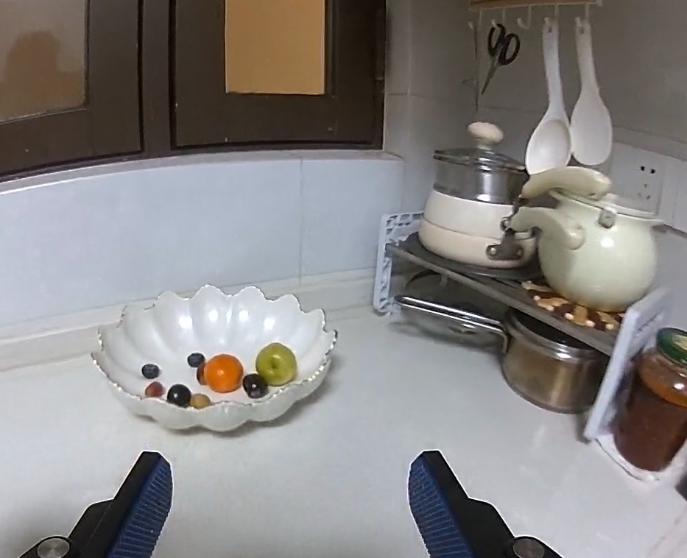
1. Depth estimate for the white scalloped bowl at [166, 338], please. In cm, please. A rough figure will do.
Around 57 cm.
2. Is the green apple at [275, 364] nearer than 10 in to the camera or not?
No.
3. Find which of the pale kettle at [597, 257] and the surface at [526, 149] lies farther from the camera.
The surface at [526, 149].
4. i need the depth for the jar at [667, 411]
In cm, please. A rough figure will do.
Around 37 cm.
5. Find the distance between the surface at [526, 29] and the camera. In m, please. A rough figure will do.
Around 0.53 m.
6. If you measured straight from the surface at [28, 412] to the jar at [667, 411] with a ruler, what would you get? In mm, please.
Around 721 mm.
